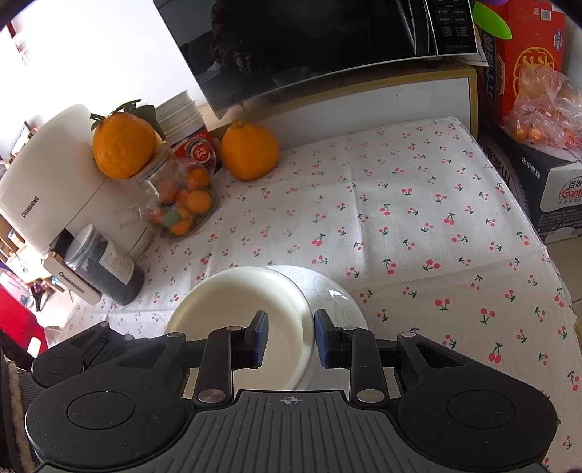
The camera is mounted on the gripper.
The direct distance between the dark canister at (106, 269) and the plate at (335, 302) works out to 31.7 cm.
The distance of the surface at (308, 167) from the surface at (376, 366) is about 36.7 cm.
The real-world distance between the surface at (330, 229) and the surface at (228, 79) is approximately 27.8 cm.
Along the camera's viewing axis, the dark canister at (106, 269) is 31.3 cm out.
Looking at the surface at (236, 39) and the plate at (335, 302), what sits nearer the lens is the plate at (335, 302).
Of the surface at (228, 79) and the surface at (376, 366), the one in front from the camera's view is the surface at (376, 366).
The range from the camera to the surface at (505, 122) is 41.1 cm.
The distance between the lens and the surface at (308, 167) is 39.9 cm.
